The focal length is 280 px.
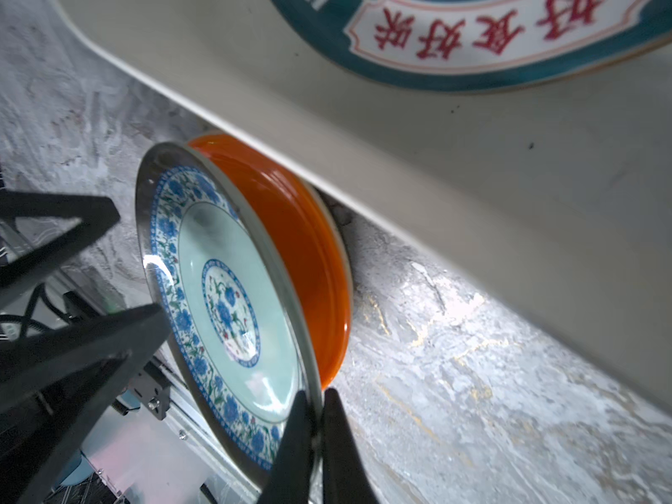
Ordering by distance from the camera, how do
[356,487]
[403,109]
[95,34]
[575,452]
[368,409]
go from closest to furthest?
[356,487] → [95,34] → [403,109] → [575,452] → [368,409]

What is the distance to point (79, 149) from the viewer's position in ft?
0.803

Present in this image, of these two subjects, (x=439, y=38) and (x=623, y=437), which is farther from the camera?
(x=623, y=437)

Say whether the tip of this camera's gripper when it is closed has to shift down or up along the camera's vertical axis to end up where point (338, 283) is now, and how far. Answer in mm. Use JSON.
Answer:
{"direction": "up", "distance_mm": 35}

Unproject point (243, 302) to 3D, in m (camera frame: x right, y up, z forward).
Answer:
(-0.046, -0.023, 0.136)

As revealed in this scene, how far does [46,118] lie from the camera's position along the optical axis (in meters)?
0.252

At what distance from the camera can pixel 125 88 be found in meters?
0.192

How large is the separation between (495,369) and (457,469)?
0.243 ft

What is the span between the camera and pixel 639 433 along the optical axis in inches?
5.05

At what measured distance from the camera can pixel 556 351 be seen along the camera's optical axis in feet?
0.430

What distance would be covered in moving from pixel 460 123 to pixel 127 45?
4.77 inches

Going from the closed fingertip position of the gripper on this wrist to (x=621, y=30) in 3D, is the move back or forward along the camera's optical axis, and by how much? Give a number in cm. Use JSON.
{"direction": "back", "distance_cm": 2.3}

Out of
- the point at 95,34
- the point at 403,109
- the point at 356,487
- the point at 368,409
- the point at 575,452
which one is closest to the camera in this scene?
the point at 356,487

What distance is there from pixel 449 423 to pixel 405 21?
0.184m

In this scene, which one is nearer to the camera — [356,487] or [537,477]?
[356,487]

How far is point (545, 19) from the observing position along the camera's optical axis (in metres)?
0.079

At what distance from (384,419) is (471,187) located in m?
0.146

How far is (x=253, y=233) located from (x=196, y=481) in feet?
1.406

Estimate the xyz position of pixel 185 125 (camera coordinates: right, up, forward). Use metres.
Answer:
(-0.100, 0.079, 0.180)

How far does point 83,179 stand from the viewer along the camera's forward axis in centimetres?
25.8

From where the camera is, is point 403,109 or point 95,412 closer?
point 95,412

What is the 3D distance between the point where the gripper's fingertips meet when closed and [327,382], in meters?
0.045

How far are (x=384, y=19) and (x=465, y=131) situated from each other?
50 millimetres

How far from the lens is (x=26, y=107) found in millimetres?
262

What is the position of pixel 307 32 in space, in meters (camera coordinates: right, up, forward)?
(-0.010, 0.074, 0.099)

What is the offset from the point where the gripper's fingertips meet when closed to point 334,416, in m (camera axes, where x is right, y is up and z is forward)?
(0.007, 0.006, -0.016)

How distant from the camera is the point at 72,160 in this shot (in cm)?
25.6
